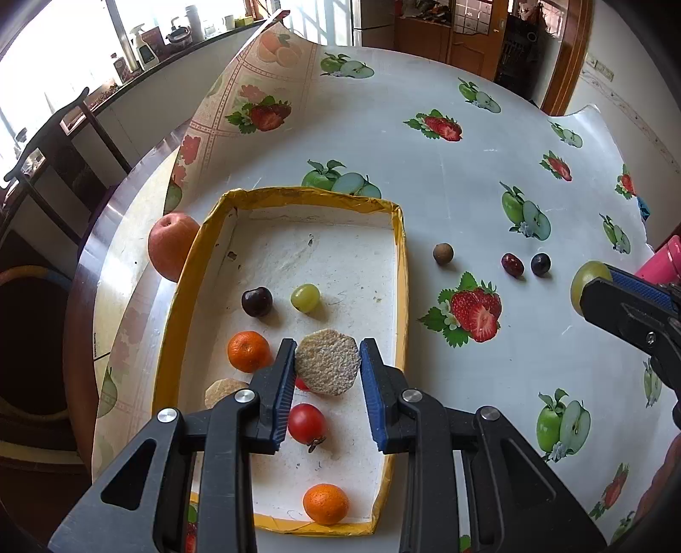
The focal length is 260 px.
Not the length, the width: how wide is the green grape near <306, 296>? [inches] About 1.0 inches
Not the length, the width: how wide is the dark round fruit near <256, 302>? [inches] About 1.1 inches
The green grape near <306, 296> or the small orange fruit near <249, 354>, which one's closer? The small orange fruit
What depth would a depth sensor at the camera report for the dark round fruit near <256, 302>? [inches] About 8.9 inches
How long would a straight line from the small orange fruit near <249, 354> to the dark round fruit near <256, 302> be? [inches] About 1.9 inches
